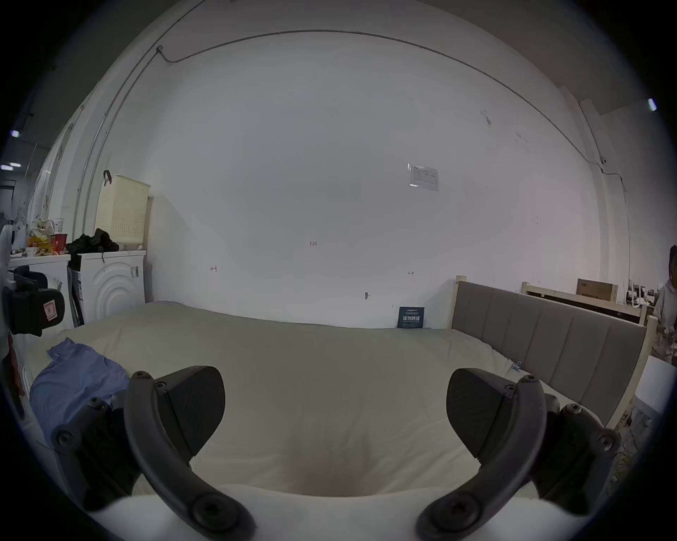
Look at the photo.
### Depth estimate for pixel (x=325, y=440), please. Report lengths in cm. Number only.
33.6

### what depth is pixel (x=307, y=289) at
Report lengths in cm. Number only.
116.7

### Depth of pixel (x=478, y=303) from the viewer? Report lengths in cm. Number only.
90.7

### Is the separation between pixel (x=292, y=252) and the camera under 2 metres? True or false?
True.

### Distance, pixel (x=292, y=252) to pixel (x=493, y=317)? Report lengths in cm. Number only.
113.9

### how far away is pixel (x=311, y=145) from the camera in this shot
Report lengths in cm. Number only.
110.4

